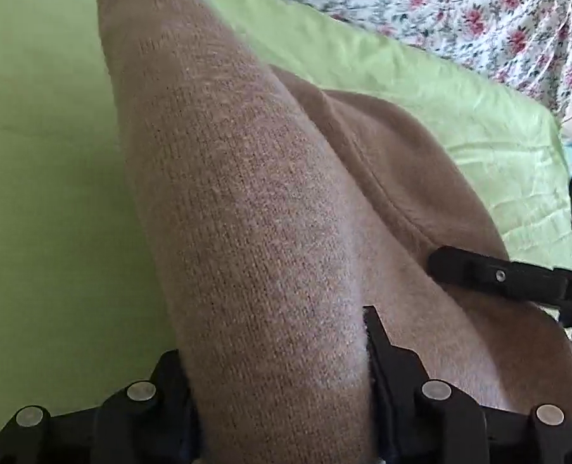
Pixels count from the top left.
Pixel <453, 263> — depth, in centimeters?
~19.3 cm.
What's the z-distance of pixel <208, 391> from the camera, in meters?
~0.088 m.
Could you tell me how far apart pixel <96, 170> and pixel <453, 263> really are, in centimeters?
~22.6 cm.
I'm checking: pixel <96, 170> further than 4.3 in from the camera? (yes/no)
Yes.
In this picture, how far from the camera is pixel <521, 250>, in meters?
~0.426 m.
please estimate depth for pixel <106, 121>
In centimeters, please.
~25.6 cm.
